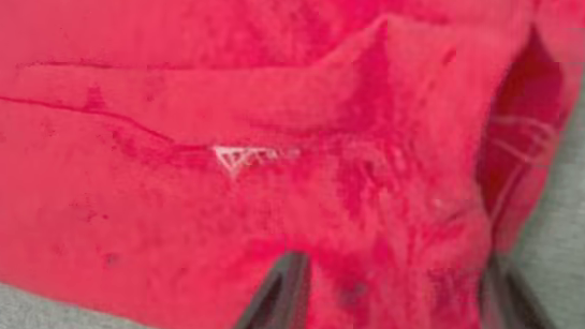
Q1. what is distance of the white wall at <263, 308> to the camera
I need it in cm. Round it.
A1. White wall not found.

